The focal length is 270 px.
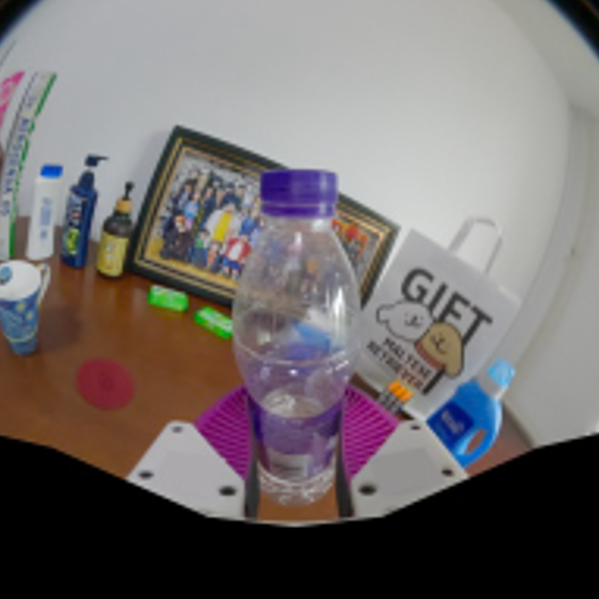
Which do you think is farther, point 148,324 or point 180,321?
point 180,321

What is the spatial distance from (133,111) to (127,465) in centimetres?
70.8

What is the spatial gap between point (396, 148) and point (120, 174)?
736 mm

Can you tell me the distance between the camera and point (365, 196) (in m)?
0.691

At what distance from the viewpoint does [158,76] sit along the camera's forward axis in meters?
0.417

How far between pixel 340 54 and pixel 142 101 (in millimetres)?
518

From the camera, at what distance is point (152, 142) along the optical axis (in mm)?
499

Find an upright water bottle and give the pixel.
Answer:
(296,321)

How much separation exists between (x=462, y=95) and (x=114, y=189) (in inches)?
43.37

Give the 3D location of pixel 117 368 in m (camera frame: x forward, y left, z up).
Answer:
(0.323, 0.261, -0.106)

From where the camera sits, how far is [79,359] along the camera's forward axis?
28.9 centimetres

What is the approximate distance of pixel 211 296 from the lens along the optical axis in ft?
1.992

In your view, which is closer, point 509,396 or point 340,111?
point 340,111

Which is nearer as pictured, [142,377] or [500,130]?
[142,377]

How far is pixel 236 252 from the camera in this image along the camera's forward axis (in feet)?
1.964

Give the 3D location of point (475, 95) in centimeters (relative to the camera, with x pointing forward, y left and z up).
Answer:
(59.4, -63.3, 70.1)

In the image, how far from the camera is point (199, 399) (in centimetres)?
36.4

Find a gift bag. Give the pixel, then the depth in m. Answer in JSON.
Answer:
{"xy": [431, 321], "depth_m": 0.525}

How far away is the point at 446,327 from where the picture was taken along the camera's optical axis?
0.503 metres
